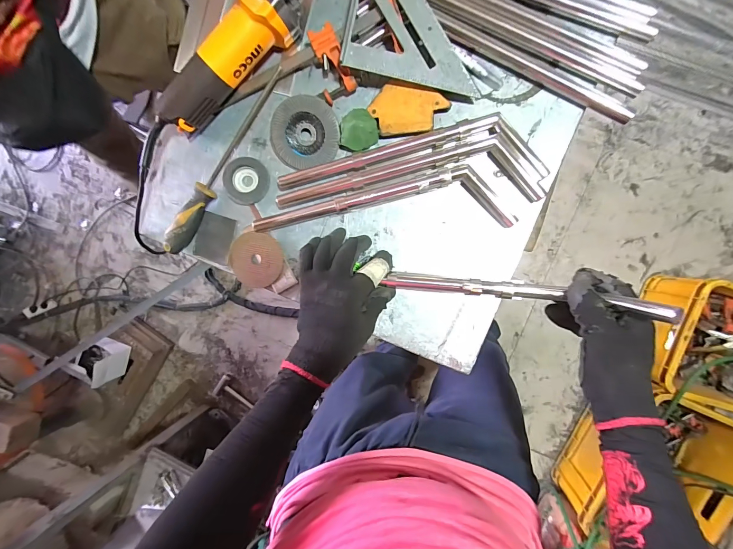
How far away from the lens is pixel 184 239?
0.492 m

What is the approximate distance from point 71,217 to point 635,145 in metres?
2.425

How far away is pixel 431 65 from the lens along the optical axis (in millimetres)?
410

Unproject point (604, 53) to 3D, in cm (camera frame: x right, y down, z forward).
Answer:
(29.6, -27.5, 41.0)

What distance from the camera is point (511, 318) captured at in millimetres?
1299

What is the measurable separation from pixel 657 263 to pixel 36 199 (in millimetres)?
2730

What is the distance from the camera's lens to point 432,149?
43.3cm

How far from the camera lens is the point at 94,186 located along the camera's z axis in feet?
5.049

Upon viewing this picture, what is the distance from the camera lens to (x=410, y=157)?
17.40 inches

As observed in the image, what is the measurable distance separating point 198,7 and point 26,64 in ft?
0.927

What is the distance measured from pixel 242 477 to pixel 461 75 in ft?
1.741

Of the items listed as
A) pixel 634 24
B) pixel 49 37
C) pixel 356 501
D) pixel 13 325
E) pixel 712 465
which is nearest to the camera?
pixel 356 501

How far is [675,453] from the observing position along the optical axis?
1.222 meters

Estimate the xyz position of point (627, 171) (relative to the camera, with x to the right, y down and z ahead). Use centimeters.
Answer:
(96.9, -38.3, 122.4)

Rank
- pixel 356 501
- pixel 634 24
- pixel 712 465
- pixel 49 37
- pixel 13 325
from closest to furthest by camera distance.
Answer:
1. pixel 356 501
2. pixel 634 24
3. pixel 49 37
4. pixel 712 465
5. pixel 13 325

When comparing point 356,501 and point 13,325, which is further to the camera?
point 13,325

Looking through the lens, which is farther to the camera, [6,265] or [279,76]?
[6,265]

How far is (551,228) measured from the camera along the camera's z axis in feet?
4.178

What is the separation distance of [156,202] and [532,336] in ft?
4.230

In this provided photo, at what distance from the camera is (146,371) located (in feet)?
4.819

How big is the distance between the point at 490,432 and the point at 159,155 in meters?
0.658

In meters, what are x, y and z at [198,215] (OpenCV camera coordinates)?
(-0.249, -0.087, 0.489)

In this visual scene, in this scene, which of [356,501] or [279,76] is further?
[279,76]
